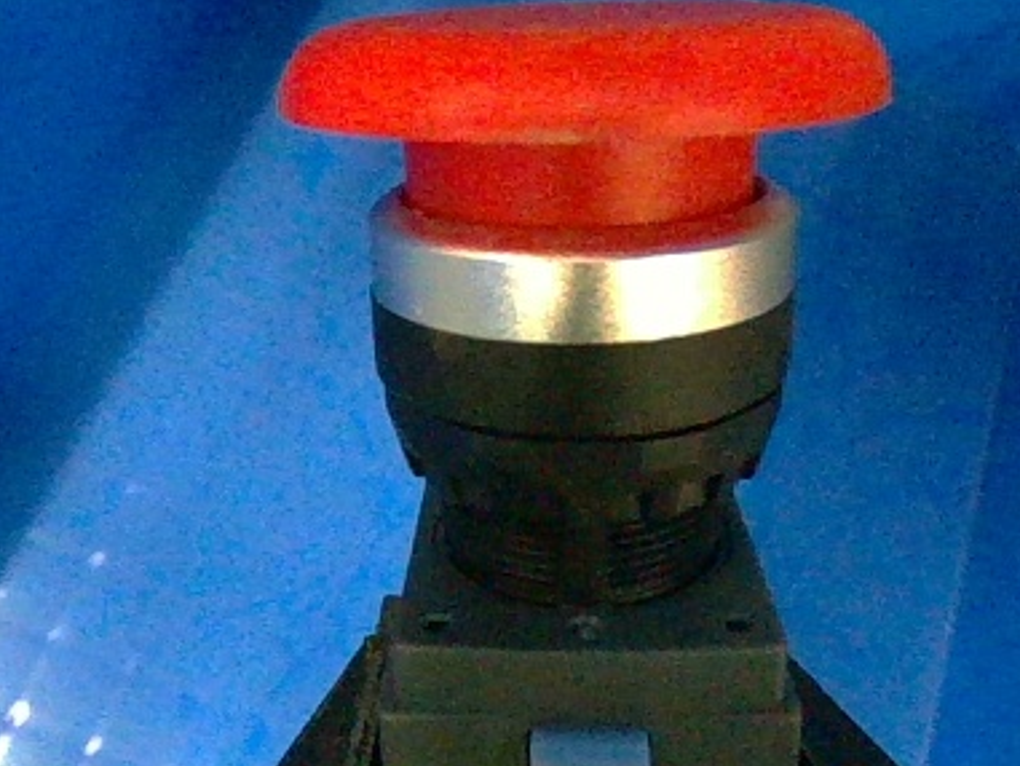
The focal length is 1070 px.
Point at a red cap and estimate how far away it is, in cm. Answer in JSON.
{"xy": [579, 116], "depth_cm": 6.3}
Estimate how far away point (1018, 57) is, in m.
0.361
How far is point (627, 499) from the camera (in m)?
0.075
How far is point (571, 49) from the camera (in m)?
0.064
